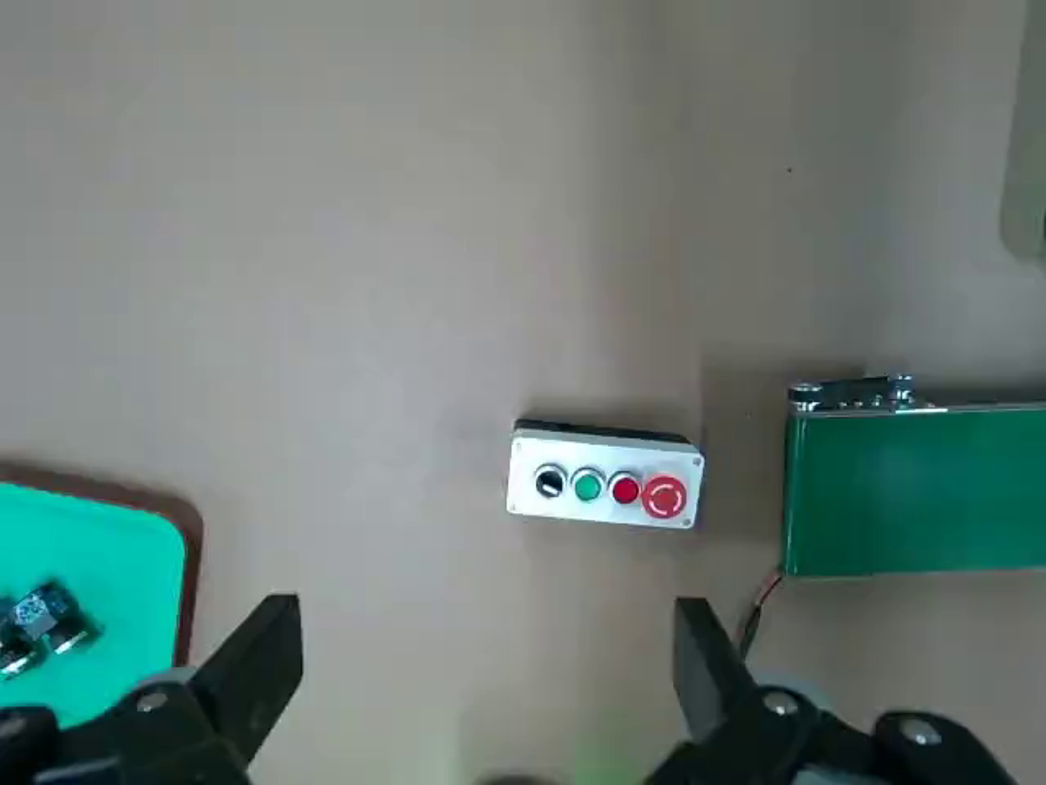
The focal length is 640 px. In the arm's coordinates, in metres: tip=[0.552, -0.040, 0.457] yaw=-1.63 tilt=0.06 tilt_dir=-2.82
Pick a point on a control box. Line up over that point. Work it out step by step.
Control box: at (605, 478)
Where the gripper would land: (513, 366)
Error right in the image ~ 0.079 m
Error up in the image ~ -0.090 m
Image right, in the arm's axes = (cos(yaw), sin(yaw)) = (cos(-1.63), sin(-1.63)) = (-0.059, -0.998)
Image up, in the arm's axes = (-sin(yaw), cos(yaw)) = (0.998, -0.059)
Move = error right * image right + error up * image up = 0.079 * (-0.059, -0.998) + (-0.090) * (0.998, -0.059) = (-0.094, -0.074) m
New position = tip + move = (0.552, -0.040) + (-0.094, -0.074) = (0.458, -0.114) m
Distance to move = sqrt((-0.094)**2 + (-0.074)**2) = 0.120 m
Lined up to begin with (within 0.02 m)? 0.120 >= 0.02, so no
